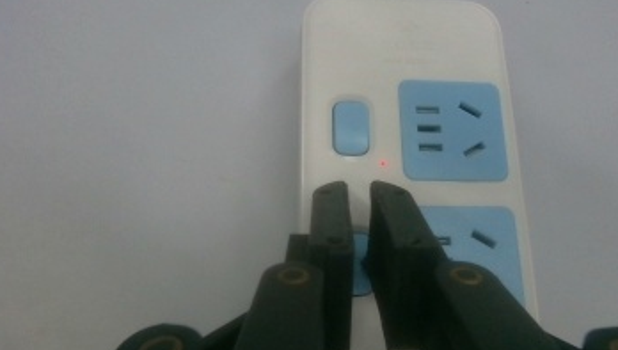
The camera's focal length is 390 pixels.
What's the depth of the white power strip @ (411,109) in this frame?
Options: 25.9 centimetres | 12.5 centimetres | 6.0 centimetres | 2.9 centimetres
12.5 centimetres
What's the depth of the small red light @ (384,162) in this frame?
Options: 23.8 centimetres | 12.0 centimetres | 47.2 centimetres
12.0 centimetres
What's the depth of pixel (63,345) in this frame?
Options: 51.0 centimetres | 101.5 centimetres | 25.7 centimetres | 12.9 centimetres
12.9 centimetres
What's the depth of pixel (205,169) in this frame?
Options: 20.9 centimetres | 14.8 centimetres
14.8 centimetres
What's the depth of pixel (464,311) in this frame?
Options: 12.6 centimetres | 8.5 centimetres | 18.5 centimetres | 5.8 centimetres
5.8 centimetres
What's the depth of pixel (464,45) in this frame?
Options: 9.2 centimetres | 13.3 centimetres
13.3 centimetres
